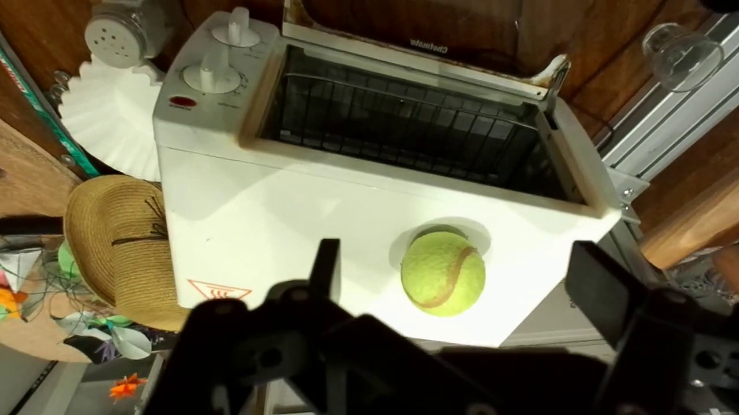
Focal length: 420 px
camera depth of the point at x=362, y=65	0.42 m
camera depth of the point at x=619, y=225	0.51 m
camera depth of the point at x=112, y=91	0.43 m
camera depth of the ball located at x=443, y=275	0.30 m
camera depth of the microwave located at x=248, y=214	0.32 m
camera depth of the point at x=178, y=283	0.38 m
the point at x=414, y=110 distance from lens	0.46 m
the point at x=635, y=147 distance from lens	0.48 m
